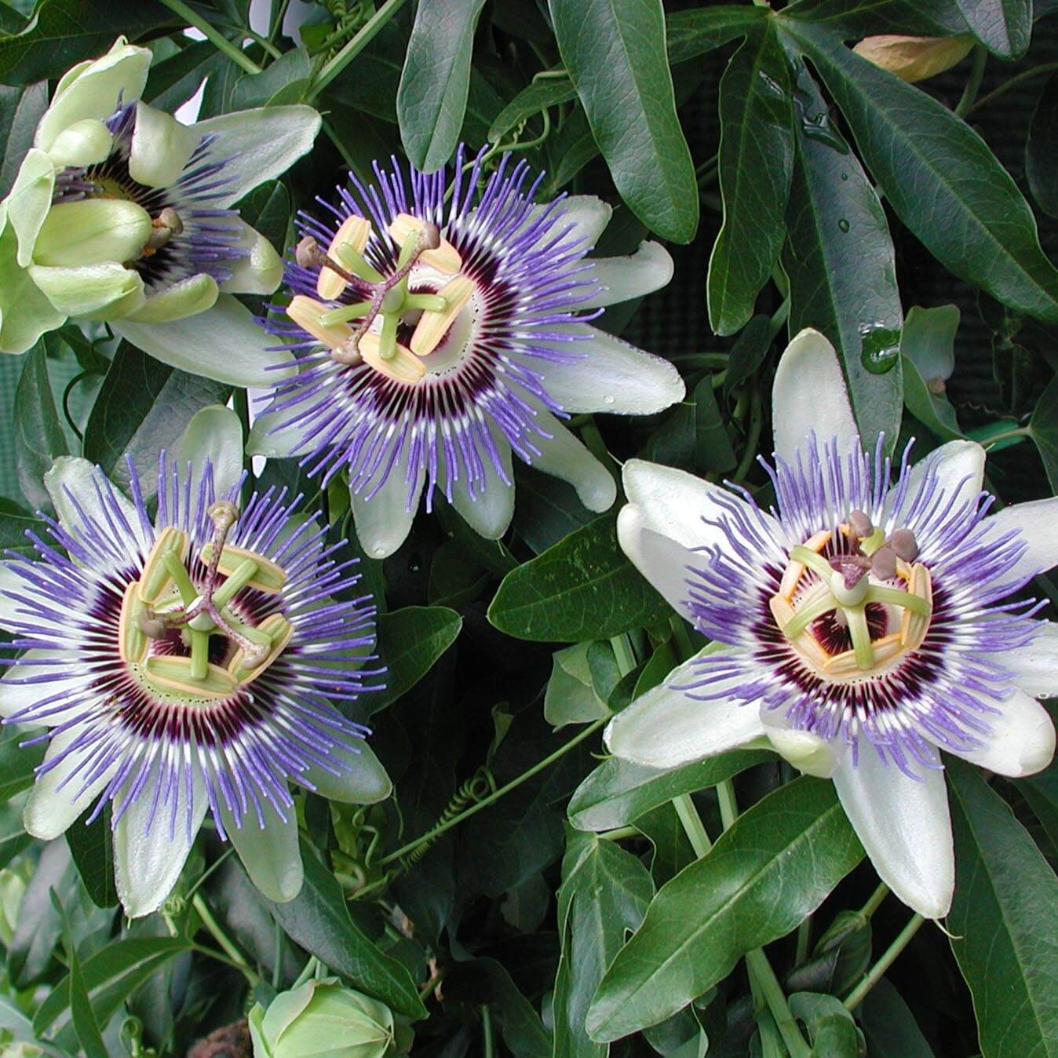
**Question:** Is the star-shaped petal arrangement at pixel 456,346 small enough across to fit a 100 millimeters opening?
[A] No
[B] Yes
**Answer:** [B]

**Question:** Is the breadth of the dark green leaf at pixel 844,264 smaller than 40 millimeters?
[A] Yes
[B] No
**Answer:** [A]

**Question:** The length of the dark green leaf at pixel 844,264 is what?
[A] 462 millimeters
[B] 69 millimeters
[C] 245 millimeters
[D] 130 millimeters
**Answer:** [B]

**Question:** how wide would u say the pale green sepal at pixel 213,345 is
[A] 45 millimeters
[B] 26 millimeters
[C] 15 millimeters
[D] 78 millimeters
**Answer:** [C]

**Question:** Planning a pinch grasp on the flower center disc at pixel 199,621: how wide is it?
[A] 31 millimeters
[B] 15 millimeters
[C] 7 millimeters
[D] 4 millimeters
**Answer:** [A]

